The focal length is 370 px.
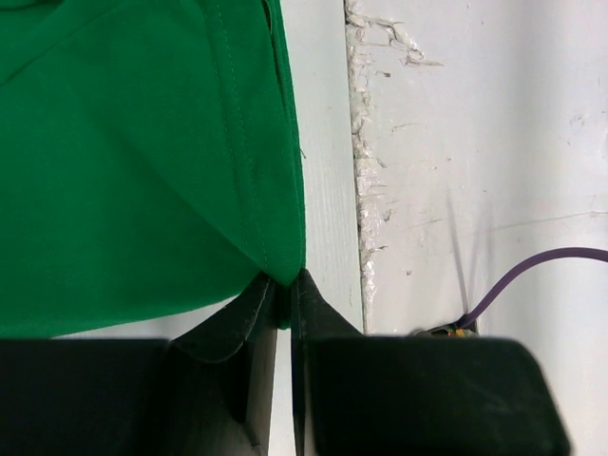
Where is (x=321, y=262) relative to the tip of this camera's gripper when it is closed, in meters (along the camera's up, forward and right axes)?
(-0.004, 0.124, 0.021)

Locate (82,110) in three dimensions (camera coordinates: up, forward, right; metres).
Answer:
(0.058, 0.172, -0.102)

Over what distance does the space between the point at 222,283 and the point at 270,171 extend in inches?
2.72

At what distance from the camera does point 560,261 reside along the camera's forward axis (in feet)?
1.31

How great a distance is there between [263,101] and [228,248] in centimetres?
7.5

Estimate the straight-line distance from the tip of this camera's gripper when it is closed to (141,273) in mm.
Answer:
81

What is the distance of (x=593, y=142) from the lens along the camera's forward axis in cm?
40.3

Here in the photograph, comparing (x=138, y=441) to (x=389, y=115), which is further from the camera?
(x=389, y=115)

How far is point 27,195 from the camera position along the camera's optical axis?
0.17 meters

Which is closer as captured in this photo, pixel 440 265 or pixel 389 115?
pixel 389 115

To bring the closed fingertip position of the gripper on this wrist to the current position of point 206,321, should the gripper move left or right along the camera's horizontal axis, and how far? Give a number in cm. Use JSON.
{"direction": "left", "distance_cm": 1.7}

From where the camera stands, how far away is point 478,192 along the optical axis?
0.33 m

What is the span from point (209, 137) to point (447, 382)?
162 mm

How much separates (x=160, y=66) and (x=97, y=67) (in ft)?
0.10

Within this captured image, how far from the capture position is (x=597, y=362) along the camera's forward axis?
446 millimetres

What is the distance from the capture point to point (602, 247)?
0.43 metres

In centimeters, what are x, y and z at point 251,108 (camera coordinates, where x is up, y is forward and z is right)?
(5.0, 14.8, -1.9)

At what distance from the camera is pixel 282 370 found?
26.3cm

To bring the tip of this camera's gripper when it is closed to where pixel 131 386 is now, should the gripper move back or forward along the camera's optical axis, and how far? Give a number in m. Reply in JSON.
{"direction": "back", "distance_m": 0.114}

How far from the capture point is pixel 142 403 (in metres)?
0.04

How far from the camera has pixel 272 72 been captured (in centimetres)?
14.4

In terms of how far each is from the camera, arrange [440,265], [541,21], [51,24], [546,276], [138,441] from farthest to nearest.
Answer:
[546,276] > [541,21] > [440,265] > [51,24] > [138,441]

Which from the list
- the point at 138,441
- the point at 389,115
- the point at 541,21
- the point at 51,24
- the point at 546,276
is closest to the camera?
the point at 138,441

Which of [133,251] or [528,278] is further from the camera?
[528,278]

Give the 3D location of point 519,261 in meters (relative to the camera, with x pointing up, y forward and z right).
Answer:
(-0.028, 0.367, 0.219)

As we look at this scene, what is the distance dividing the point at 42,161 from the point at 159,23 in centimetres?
8.4

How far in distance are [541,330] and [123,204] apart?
42.2 cm
